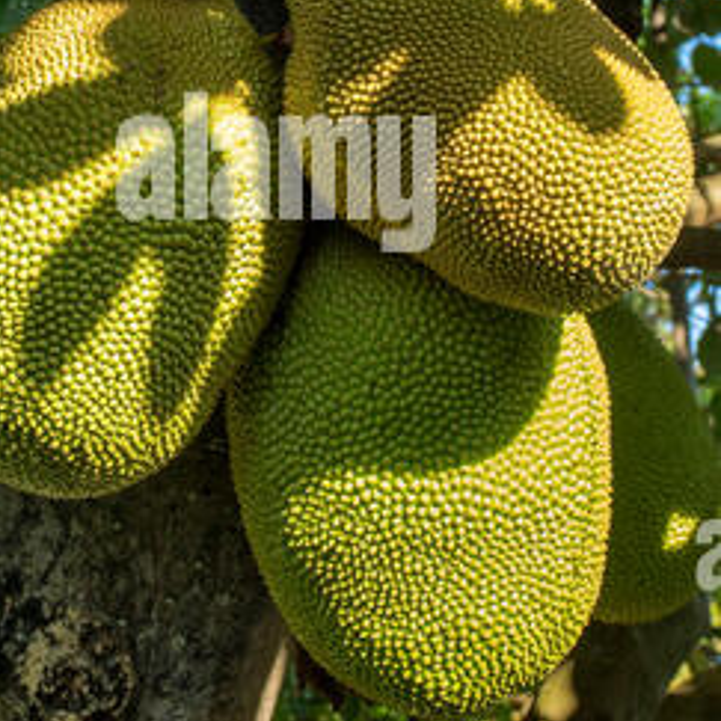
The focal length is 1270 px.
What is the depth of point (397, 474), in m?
0.96
